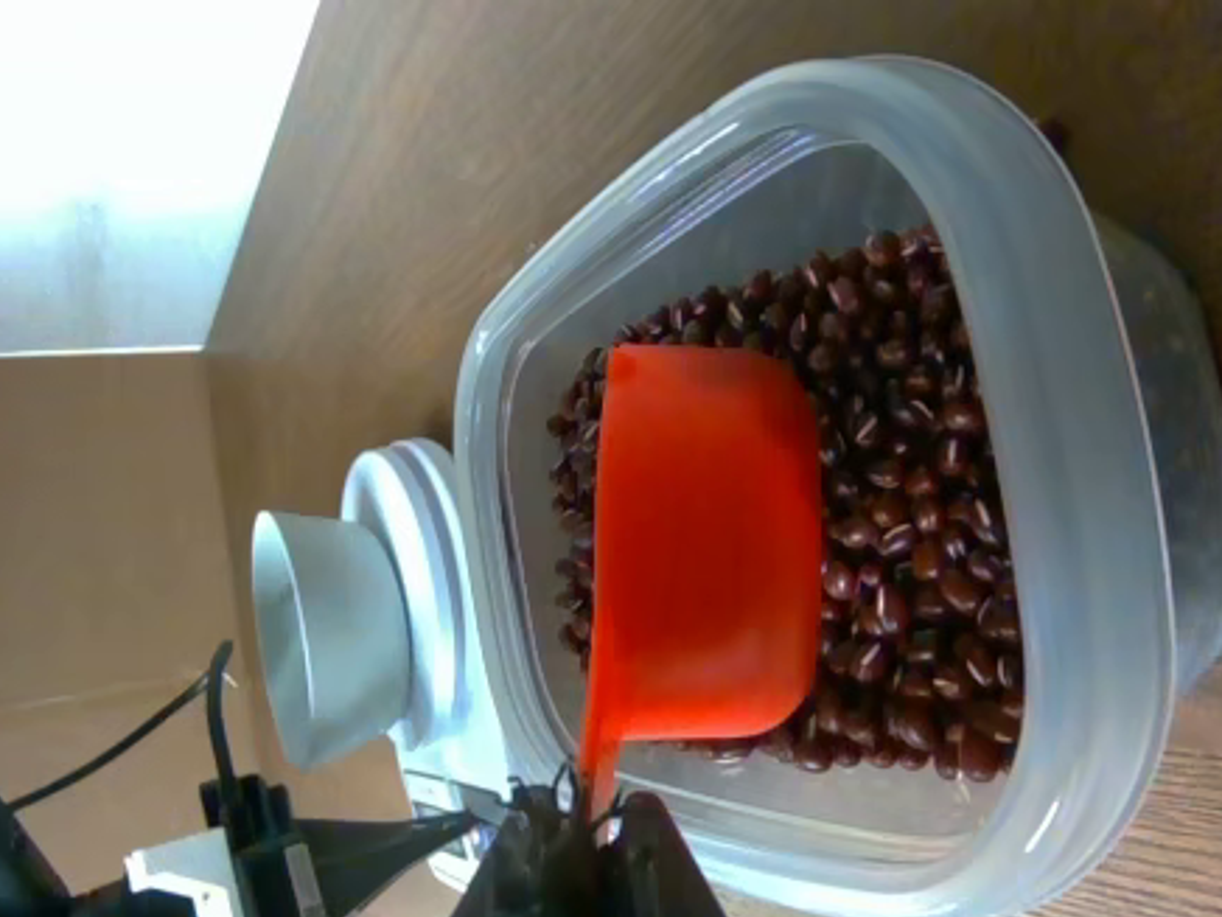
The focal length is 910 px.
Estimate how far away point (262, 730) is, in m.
1.074
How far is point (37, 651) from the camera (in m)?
1.048
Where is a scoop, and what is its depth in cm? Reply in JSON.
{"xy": [704, 640], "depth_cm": 11.9}
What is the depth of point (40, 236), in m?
0.808
